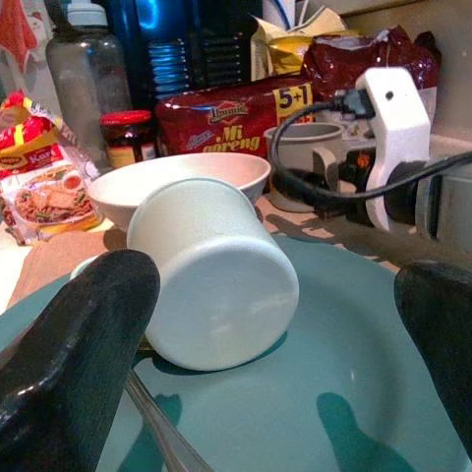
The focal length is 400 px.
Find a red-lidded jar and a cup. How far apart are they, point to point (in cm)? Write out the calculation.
Red-lidded jar: pixel (127, 130), depth: about 46.1 cm
Cup: pixel (227, 300), depth: about 18.4 cm
Offset in the image plane: about 19.8 cm
Depth offset = 46.1 - 18.4 = 27.7 cm
Distance = sqrt(offset in the image plane^2 + depth offset^2) = sqrt(19.8^2 + 27.7^2) = 34.0 cm
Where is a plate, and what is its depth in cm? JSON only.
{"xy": [339, 397], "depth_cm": 17.9}
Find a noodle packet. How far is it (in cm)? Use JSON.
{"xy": [37, 174], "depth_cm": 39.7}
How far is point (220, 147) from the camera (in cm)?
44.9
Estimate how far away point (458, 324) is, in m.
0.08
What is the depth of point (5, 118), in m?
0.38
